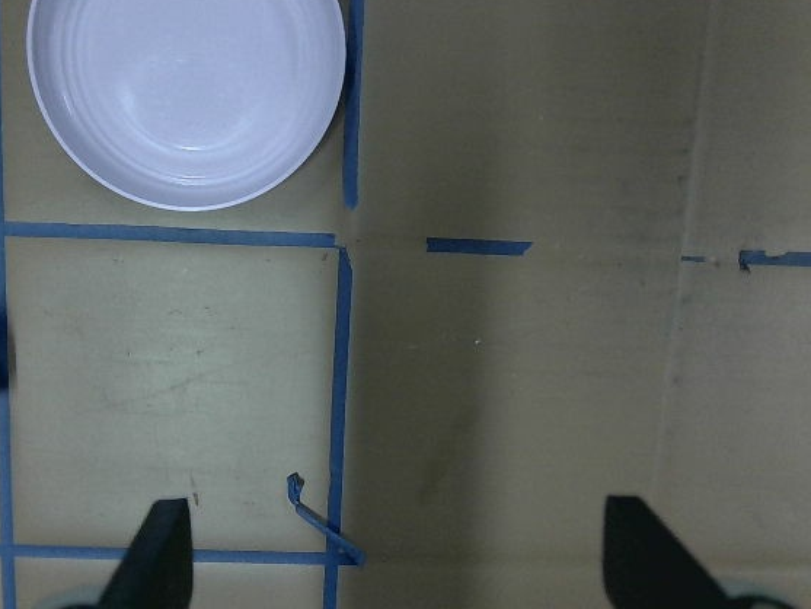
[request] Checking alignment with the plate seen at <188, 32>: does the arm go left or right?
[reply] Left.
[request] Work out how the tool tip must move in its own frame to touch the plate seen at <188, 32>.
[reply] Left by 11.8 centimeters, then up by 17.7 centimeters, then forward by 30.1 centimeters.
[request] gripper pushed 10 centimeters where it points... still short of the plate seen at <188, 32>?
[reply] Yes.
